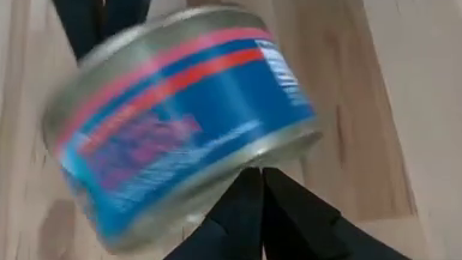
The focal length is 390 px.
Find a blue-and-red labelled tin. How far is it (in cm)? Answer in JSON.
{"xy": [181, 108], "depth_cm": 9.8}
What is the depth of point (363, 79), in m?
0.179
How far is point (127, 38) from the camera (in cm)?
9.9
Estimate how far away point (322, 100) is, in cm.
17.8
